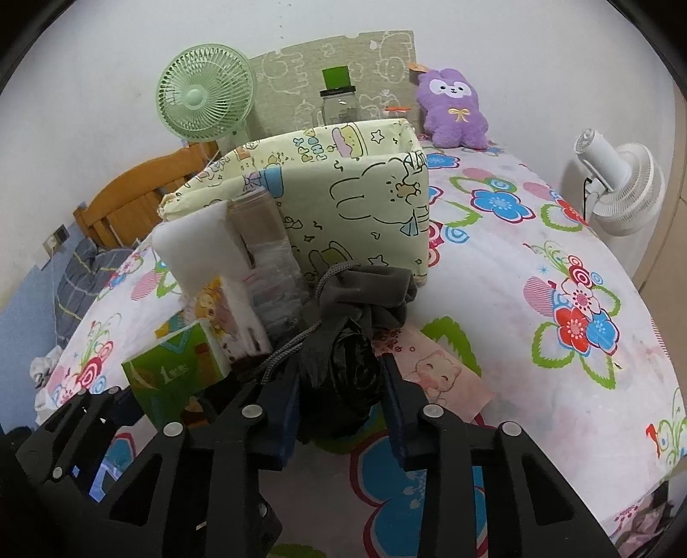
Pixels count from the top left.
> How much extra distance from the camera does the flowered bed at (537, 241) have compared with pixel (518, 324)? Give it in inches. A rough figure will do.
2
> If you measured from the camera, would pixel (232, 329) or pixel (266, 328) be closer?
pixel (232, 329)
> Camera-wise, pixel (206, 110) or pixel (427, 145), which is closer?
pixel (206, 110)
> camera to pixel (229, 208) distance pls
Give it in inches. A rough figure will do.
6
